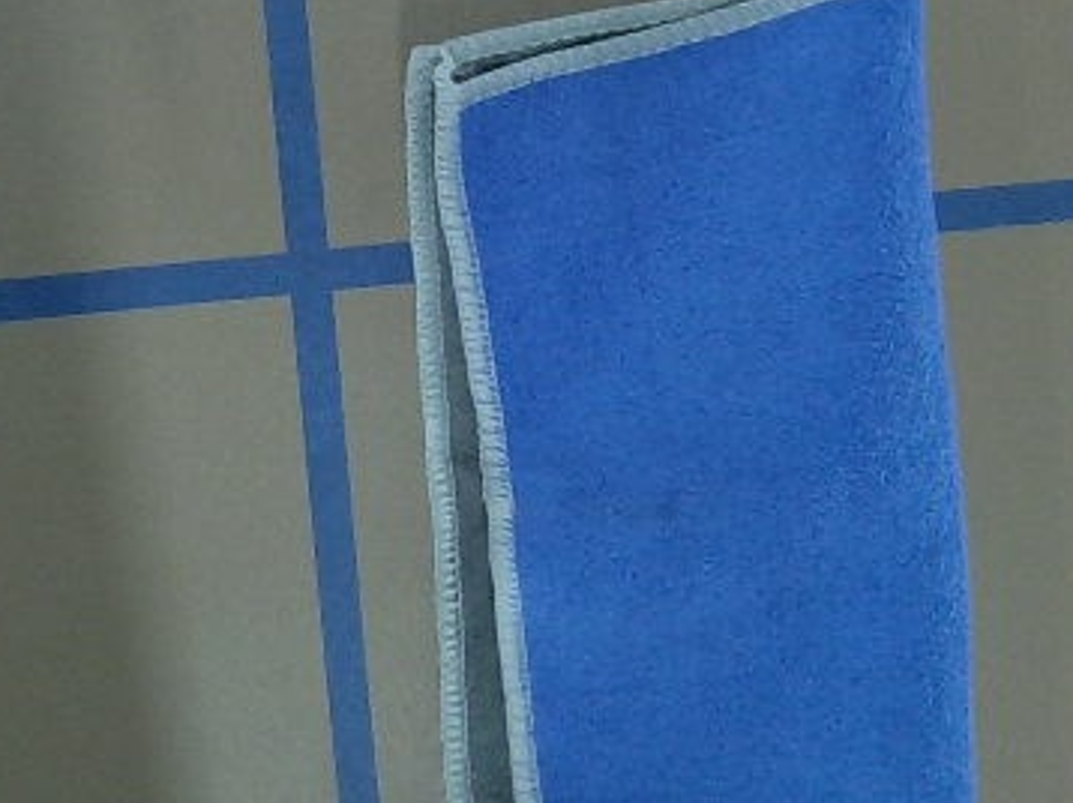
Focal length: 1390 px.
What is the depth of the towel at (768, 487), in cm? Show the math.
Actual size ≈ 12.5 cm
Opposite edges: (432, 510), (958, 475)
Size in pixels = √((958 − 432)² + (510 − 475)²) = 527 px
Distance from the camera = focal length × actual size / size in pixels = 1390 × 12.5 / 527 = 33.0 cm
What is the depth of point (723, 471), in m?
0.331
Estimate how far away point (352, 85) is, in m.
0.326
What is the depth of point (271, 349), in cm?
33.2
